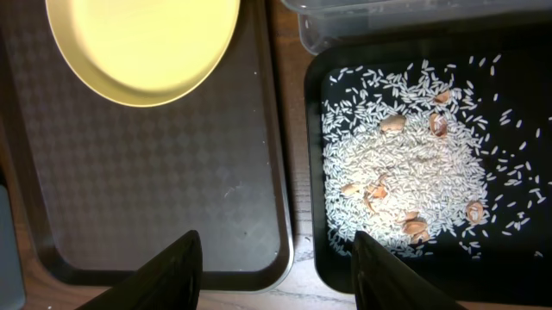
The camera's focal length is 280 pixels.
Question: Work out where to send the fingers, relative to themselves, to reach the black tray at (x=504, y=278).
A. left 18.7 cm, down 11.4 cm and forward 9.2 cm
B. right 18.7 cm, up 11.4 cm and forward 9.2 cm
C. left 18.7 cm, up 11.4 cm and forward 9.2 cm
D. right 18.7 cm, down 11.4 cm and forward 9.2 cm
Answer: D. right 18.7 cm, down 11.4 cm and forward 9.2 cm

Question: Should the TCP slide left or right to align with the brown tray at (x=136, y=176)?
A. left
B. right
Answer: A. left

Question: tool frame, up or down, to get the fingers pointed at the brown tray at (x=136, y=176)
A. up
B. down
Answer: B. down

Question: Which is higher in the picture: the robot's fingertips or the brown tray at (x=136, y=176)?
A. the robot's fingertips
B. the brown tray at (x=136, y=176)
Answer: B. the brown tray at (x=136, y=176)

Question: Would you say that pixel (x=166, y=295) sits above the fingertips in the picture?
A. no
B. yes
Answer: A. no

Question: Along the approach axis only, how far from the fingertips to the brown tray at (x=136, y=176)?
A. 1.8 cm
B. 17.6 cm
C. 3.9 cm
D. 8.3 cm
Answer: B. 17.6 cm

